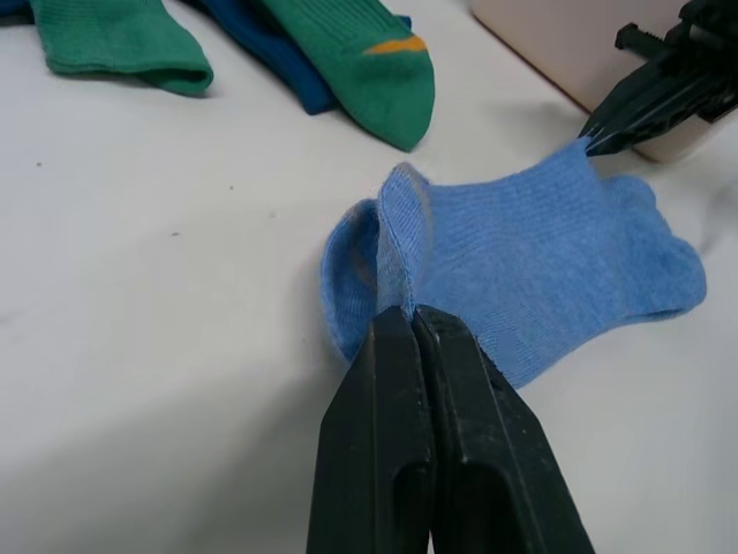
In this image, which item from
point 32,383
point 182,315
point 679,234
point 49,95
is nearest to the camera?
point 32,383

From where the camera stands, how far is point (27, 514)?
0.282 ft

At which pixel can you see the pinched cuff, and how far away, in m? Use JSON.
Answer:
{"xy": [398, 231], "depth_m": 0.113}

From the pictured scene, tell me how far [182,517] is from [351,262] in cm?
7.5

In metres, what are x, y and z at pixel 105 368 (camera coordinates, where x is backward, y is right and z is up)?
(-0.107, -0.063, -0.022)

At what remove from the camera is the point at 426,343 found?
0.079 meters

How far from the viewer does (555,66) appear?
351 mm

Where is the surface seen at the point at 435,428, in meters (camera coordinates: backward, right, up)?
(-0.064, 0.009, -0.022)

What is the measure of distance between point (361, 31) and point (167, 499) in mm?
193

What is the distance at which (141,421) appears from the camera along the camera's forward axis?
0.103m

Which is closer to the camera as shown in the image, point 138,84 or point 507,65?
point 138,84

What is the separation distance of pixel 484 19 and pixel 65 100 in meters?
0.338

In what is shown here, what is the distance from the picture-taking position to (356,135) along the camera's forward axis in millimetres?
209

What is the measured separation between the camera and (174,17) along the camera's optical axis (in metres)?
0.213

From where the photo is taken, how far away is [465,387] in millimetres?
67

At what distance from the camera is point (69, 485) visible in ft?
0.298

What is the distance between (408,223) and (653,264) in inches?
5.79

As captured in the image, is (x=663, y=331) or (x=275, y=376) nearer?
(x=275, y=376)
